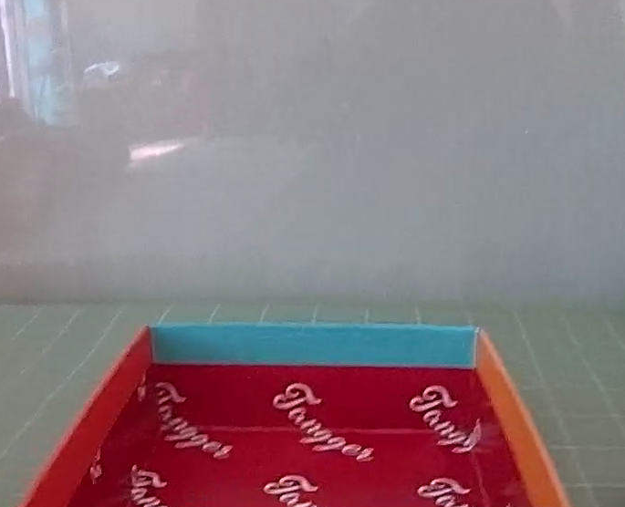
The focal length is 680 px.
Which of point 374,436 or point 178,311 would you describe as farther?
point 178,311

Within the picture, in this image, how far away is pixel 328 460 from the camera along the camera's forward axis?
31.3cm

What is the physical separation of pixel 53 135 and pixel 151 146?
91 millimetres

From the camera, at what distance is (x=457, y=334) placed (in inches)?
12.71

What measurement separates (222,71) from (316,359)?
11.53 inches

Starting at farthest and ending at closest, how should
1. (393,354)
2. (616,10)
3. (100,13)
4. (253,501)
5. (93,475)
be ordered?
(100,13), (616,10), (393,354), (253,501), (93,475)

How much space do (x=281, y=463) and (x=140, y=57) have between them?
369 millimetres

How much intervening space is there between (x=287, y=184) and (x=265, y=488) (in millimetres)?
306

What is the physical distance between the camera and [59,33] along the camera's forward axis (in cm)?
53.5

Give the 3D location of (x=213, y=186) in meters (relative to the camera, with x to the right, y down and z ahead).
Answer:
(-0.080, -0.056, 0.557)

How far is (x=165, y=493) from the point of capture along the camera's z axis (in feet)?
0.934

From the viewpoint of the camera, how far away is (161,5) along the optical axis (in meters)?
0.524

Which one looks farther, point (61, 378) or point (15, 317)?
point (15, 317)

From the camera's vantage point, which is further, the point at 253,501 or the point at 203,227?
the point at 203,227

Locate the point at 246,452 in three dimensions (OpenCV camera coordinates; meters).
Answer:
(-0.031, 0.096, 0.317)

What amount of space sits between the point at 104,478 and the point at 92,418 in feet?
0.090

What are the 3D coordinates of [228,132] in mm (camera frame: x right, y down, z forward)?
(-66, -99, 545)

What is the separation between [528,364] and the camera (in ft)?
1.365

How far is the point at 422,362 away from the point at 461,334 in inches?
0.93

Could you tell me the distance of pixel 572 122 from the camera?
1.682 ft

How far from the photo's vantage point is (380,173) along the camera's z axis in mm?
541

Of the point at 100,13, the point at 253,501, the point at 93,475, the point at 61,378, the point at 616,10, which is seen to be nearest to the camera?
the point at 93,475

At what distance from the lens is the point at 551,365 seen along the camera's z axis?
41.6 cm
